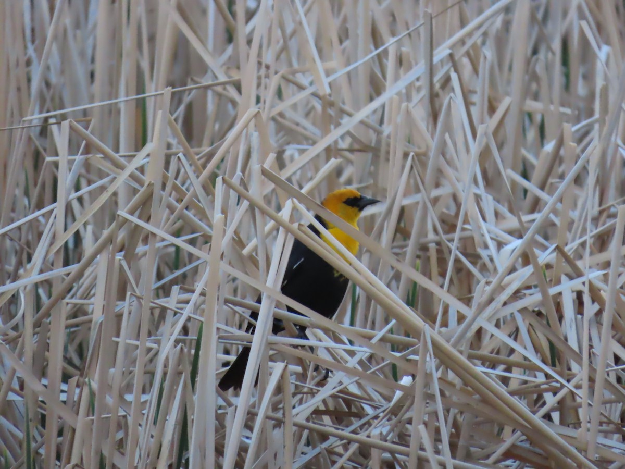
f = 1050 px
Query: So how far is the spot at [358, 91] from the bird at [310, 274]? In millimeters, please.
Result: Between the spot at [358, 91] and the bird at [310, 274], the distance is 186 mm.
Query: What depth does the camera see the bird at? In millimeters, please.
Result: The bird is at a depth of 1004 mm.
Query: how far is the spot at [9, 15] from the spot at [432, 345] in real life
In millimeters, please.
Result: The distance from the spot at [432, 345] to the spot at [9, 15] is 511 mm.
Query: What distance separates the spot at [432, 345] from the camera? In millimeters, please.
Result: The distance between the lens and the spot at [432, 345] is 721 mm.
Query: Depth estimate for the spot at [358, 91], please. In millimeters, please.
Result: The spot at [358, 91] lies at roughly 1032 mm from the camera.
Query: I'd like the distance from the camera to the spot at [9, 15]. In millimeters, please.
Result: The range from the camera to the spot at [9, 15] is 960 mm.
